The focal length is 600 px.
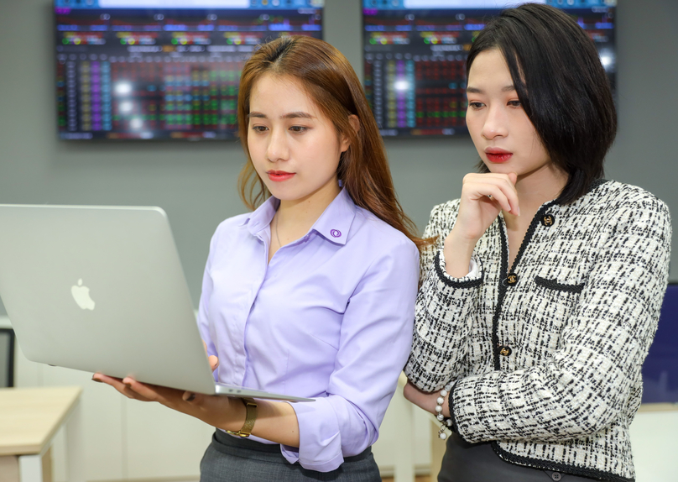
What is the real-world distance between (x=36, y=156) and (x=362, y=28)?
5.28 feet

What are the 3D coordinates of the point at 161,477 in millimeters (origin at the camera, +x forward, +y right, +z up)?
(2748, -817, -1087)

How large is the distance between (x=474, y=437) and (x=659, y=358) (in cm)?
150

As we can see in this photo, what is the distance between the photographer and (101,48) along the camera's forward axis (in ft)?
8.71

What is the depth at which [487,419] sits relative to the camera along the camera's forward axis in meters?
1.02

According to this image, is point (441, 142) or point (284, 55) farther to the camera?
point (441, 142)

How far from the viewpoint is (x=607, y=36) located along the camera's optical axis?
2795 mm

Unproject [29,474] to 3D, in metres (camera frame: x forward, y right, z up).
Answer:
(1.53, -0.79, -0.60)

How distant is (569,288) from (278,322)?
517 millimetres

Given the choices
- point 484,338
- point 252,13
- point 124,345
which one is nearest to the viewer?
point 124,345

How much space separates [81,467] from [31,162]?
1.46m

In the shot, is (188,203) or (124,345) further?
(188,203)

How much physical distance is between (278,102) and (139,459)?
2187mm

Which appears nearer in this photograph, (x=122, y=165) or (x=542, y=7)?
(x=542, y=7)

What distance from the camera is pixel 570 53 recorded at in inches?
40.3

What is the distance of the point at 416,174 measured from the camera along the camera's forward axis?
9.55ft

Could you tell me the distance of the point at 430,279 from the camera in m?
1.11

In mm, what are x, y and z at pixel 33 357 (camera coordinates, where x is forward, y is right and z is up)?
(1101, -562, -214)

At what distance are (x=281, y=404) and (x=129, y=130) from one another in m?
2.04

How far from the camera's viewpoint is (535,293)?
1053 millimetres

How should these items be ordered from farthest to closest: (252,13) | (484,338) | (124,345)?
(252,13) > (484,338) > (124,345)

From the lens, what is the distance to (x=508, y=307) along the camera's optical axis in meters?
1.07

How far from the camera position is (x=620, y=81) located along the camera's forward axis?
290 cm
